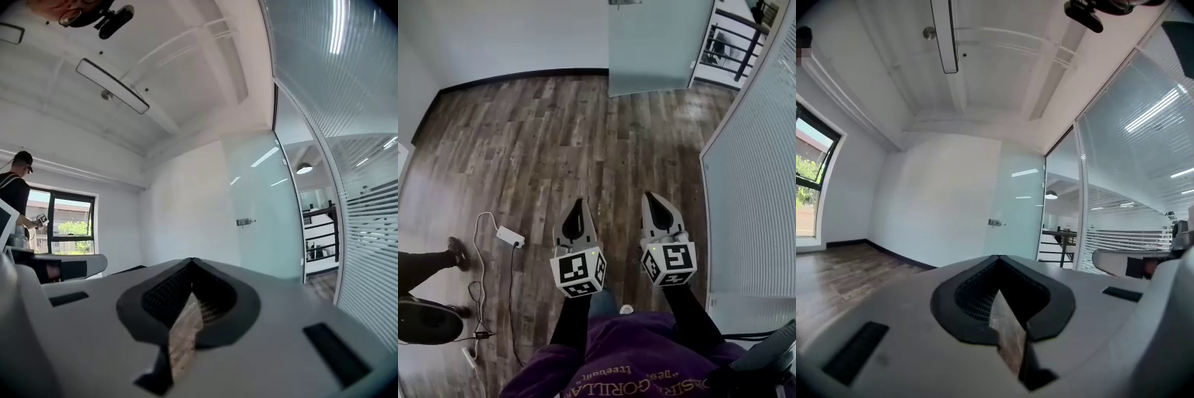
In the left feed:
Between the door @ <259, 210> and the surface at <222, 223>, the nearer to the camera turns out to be the door @ <259, 210>.
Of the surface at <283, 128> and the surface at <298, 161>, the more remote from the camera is the surface at <298, 161>.
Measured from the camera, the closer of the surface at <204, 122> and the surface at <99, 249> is the surface at <99, 249>.
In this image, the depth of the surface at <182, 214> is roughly 2.20 meters.
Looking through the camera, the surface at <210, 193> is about 2.02 meters away.
